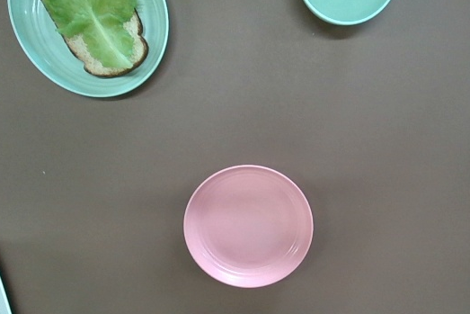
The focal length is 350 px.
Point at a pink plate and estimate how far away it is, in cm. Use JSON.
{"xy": [249, 225], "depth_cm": 55.8}
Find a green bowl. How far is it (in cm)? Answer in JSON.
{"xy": [336, 6], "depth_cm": 47.2}
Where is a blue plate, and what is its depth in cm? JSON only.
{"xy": [39, 38], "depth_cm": 46.0}
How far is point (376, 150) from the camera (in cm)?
53.8
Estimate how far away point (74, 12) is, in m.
0.438
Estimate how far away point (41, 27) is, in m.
0.458
